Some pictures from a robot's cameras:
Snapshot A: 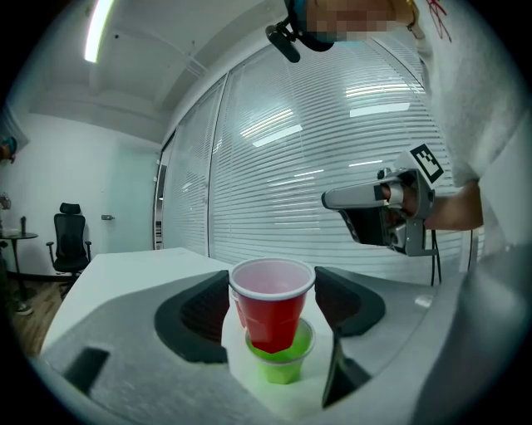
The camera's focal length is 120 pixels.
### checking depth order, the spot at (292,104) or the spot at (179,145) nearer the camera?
The spot at (292,104)

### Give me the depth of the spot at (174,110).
129.8 centimeters

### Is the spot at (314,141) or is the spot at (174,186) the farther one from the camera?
The spot at (174,186)

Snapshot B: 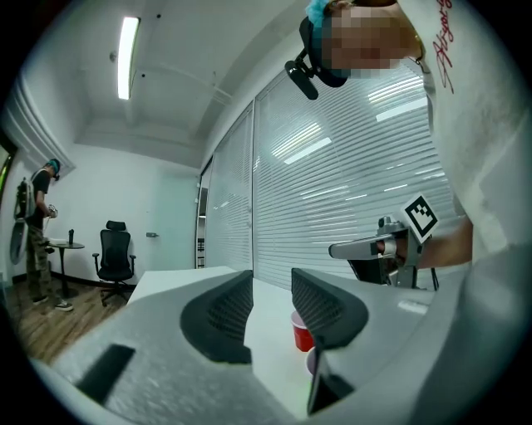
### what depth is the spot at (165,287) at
46.7 centimeters

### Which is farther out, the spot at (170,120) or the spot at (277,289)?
The spot at (170,120)

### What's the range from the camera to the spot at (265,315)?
35.5 centimeters

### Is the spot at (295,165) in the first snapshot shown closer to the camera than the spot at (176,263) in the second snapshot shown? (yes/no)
Yes

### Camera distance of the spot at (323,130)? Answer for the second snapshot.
51.9 centimeters

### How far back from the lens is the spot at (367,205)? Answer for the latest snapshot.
36.7 centimeters

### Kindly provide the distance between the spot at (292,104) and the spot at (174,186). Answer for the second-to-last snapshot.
109.2 centimeters

